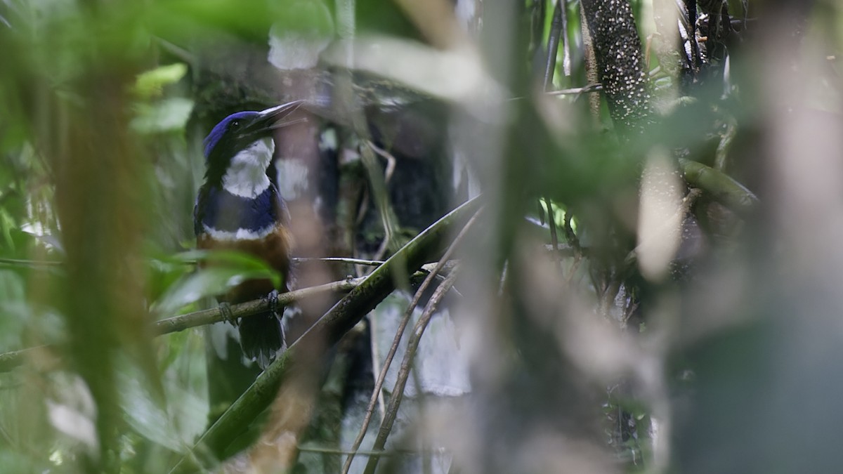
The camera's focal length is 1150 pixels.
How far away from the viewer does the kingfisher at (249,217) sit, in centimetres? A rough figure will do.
86 cm.
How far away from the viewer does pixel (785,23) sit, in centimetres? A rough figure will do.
44 cm.
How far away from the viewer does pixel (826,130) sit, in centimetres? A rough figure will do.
42 cm.
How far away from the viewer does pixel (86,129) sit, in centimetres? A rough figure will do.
42 cm.
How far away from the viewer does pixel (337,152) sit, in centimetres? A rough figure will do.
86 cm.
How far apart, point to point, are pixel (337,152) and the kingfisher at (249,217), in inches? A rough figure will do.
3 in.
